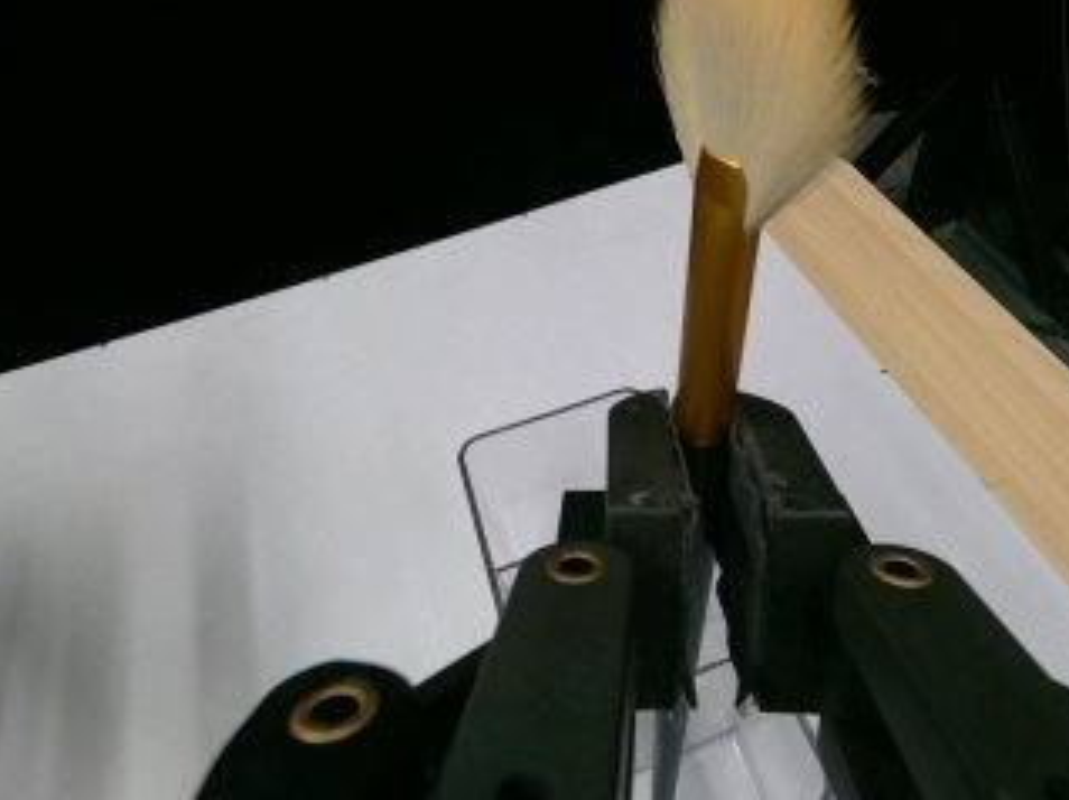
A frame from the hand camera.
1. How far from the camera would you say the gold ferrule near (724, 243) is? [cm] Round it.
8 centimeters
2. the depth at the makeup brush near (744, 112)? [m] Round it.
0.08 meters
